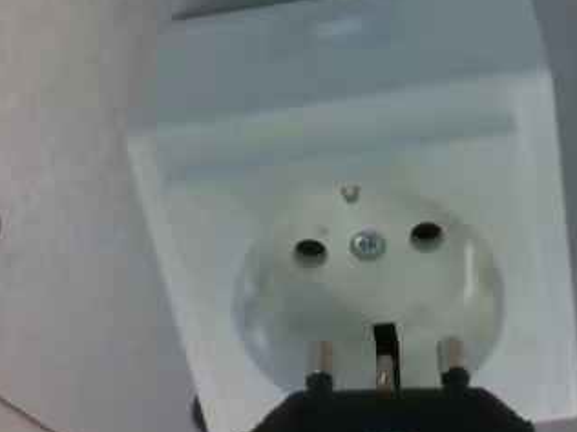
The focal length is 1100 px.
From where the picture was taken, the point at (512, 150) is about 15.1 centimeters away.
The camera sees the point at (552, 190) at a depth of 15.4 centimeters.
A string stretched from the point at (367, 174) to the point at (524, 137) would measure 2.2 centimeters.
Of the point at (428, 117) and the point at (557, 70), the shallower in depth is the point at (428, 117).
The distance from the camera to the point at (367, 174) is 15.3 centimeters.
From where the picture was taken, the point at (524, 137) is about 15.0 centimeters away.
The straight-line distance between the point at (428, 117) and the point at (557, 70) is 5.3 centimeters.
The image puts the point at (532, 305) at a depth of 16.1 centimeters.
